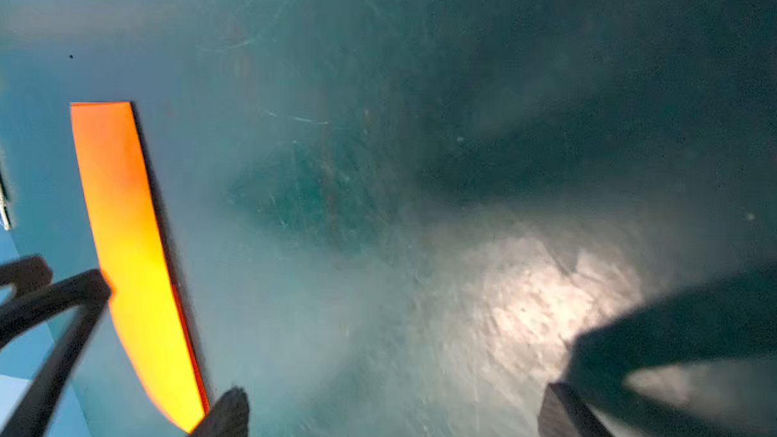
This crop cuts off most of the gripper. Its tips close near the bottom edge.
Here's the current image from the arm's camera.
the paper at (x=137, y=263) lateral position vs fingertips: Left 157 millimeters
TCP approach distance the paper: 159 millimeters
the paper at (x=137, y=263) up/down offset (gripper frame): Down 87 millimeters
